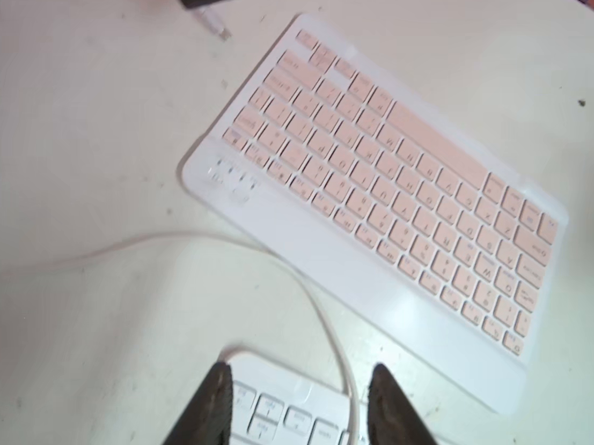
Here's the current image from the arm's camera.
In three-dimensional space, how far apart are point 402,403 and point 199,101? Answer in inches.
7.7 inches
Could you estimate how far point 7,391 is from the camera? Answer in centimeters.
17.7 centimeters
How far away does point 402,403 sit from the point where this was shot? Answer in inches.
3.2 inches
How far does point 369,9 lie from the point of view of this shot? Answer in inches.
10.3 inches
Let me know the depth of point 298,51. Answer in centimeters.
24.3 centimeters
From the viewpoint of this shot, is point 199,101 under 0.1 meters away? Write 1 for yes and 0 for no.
0
